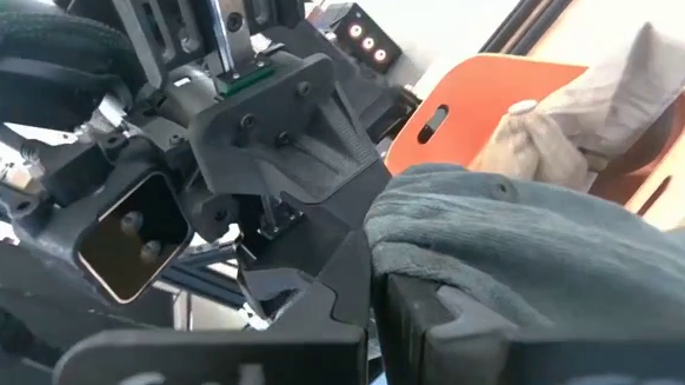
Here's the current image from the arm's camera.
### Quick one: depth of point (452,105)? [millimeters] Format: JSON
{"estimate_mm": 500}

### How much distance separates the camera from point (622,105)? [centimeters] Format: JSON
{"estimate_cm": 26.3}

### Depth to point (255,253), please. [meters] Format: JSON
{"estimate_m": 0.184}

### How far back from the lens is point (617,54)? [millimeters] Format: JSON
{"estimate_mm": 242}

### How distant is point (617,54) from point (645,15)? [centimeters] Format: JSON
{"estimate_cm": 31.1}

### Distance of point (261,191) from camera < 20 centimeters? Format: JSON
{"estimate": true}

